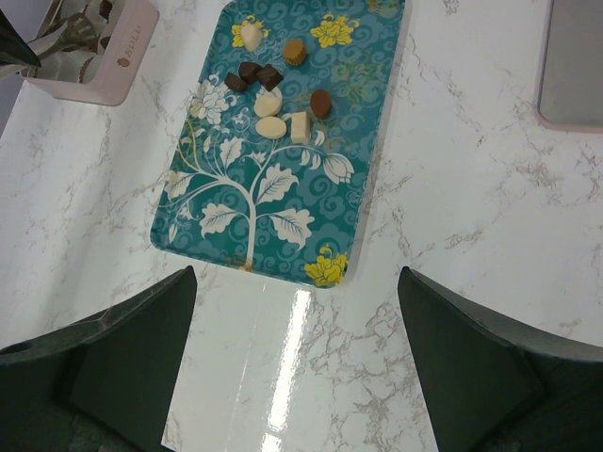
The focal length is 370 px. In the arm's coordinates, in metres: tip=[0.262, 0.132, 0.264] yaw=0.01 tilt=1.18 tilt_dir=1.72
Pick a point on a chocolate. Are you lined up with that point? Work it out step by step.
Chocolate: pixel (268, 75)
Spot straight below the gripper: (378, 313)
Gap right in the picture ≈ -0.115 m
Gap up in the picture ≈ 0.300 m
Picture right, in the arm's axes = (cos(yaw), sin(yaw)) = (cos(0.01), sin(0.01)) = (1.000, 0.010)
Picture up, in the arm's axes = (-sin(yaw), cos(yaw)) = (-0.010, 1.000)
Move = gap right · picture right + gap up · picture up = -0.115 · (1.000, 0.010) + 0.300 · (-0.010, 1.000) = (-0.118, 0.299) m
New position = tip + move = (0.262, 0.132) + (-0.118, 0.299) = (0.144, 0.431) m
Distance to move = √((-0.118)² + 0.299²) = 0.321 m
Lined up (within 0.02 m)? 0.321 ≥ 0.02, so no
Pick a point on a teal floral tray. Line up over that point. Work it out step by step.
Teal floral tray: pixel (252, 202)
Spot straight below the gripper: (378, 313)
Gap right in the picture ≈ -0.144 m
Gap up in the picture ≈ 0.136 m
Picture right, in the arm's axes = (cos(yaw), sin(yaw)) = (cos(0.01), sin(0.01)) = (1.000, 0.010)
Picture up, in the arm's axes = (-sin(yaw), cos(yaw)) = (-0.010, 1.000)
Move = gap right · picture right + gap up · picture up = -0.144 · (1.000, 0.010) + 0.136 · (-0.010, 1.000) = (-0.145, 0.135) m
New position = tip + move = (0.262, 0.132) + (-0.145, 0.135) = (0.117, 0.267) m
Distance to move = √((-0.145)² + 0.135²) = 0.198 m
Lined up before the move (within 0.02 m)? 0.198 ≥ 0.02, so no
